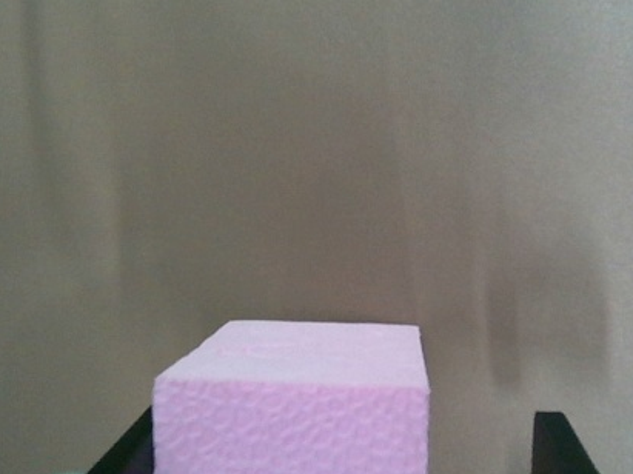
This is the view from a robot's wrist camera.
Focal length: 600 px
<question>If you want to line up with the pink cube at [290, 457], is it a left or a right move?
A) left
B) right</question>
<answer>A</answer>
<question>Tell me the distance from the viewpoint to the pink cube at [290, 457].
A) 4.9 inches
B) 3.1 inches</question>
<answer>A</answer>
